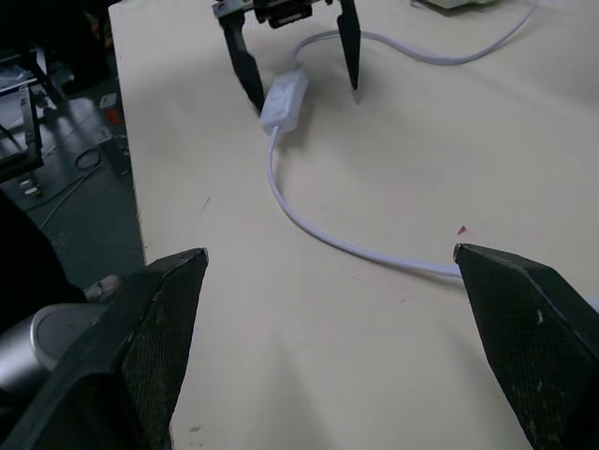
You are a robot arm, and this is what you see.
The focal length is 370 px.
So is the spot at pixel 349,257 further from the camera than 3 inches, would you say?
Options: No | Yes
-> Yes
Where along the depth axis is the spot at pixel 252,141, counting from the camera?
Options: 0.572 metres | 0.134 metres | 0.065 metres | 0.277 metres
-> 0.277 metres
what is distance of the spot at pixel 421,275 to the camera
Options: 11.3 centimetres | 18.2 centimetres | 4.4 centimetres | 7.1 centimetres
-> 18.2 centimetres
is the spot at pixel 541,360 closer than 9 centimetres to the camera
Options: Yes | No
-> Yes
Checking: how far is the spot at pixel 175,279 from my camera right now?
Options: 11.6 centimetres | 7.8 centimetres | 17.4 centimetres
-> 7.8 centimetres
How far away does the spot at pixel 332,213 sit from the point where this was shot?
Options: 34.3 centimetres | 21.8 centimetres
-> 21.8 centimetres
